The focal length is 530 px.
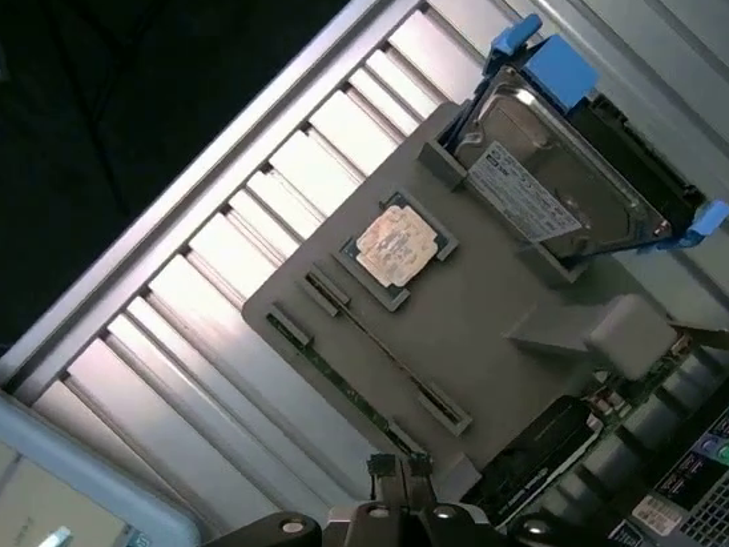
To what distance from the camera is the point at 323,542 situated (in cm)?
9.7

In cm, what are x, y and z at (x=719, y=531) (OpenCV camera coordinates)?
(19.4, 14.1, 27.7)

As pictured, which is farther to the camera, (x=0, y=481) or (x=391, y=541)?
(x=0, y=481)

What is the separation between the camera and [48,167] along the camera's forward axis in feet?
3.833

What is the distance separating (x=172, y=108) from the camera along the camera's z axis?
1173mm

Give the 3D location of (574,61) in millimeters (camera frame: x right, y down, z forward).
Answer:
(83, -84, 211)

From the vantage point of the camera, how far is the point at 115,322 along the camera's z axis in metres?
0.358

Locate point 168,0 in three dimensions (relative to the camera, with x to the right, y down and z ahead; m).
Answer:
(-0.440, -0.612, 1.196)

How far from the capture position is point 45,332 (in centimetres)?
35.4

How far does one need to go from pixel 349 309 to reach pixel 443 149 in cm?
11.9

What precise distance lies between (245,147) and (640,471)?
0.351 metres

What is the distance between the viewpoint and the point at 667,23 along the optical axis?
379 millimetres

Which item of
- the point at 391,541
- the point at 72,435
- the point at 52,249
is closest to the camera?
the point at 391,541

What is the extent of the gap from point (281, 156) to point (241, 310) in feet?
0.361

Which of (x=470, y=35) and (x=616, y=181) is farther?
(x=470, y=35)

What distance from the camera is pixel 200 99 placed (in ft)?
3.856

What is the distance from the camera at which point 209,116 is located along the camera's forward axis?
46.14 inches

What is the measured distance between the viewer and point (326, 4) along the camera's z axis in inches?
47.52

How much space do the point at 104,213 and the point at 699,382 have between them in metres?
1.156

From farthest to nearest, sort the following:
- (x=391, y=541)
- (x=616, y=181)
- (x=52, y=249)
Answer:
(x=52, y=249) > (x=616, y=181) > (x=391, y=541)

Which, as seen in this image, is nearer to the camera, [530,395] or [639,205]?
[639,205]

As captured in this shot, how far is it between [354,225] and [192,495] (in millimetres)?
215

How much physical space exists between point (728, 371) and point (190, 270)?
383mm
